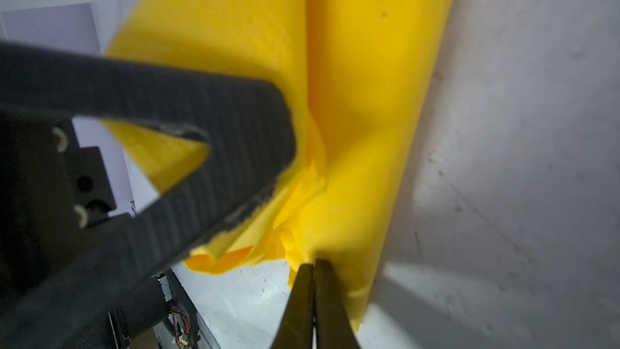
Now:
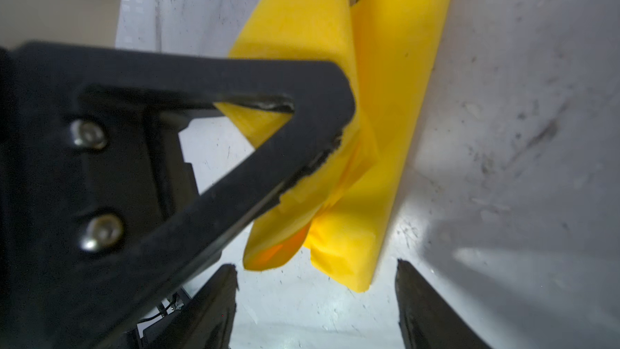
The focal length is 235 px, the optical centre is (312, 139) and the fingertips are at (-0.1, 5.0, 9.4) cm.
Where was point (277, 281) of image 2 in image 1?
[258, 288]
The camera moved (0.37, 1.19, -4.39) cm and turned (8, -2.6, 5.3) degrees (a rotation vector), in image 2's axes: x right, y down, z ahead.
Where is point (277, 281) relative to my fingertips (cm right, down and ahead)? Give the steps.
In image 1: (258, 288)
Lens distortion: small
Corrected for the turn = (258, 288) rotated by (-8, 2.6, -5.3) degrees = (281, 342)
Parallax in y = 342 − 281 = 61 px
Pixels from centre = 342 − 139 = 203 px
Depth = (focal length × move down − pixels from centre × move ahead) ÷ parallax = (235 × 1.19 − 203 × (-4.39)) ÷ 61 = (279.65 − (-891.17)) ÷ 61 = 1170.82 ÷ 61 = 19.2 cm
Right of the camera ≈ -2.9 cm
Down from the camera ≈ 10.9 cm
From the fingertips = (right, down, depth) − fingertips = (-2.9, 10.9, 19.2) − (-0.1, 5.0, 9.4) = (-2.8, 5.9, 9.8) cm
Between the fingers? no
